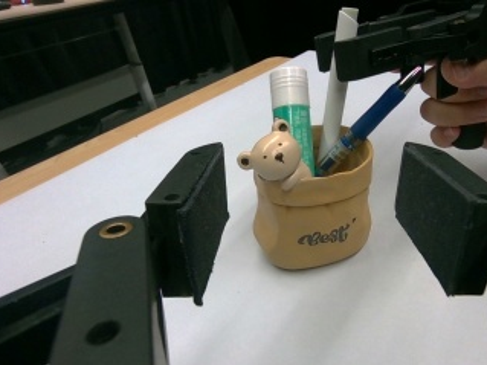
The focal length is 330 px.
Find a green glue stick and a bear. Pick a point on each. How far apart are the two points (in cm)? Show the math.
Green glue stick: at (289, 78), depth ≈ 21.6 cm
Bear: at (272, 158), depth ≈ 17.7 cm
Difference across the image ≈ 5.6 cm
Depth difference = 21.6 - 17.7 = 3.9 cm
Total distance = √(difference across the image² + depth difference²) = √(5.6² + 3.9²) = 6.8 cm
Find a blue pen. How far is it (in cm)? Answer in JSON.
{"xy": [391, 96], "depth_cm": 19.8}
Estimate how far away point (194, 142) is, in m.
0.404
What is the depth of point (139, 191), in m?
0.333
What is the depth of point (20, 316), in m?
0.065
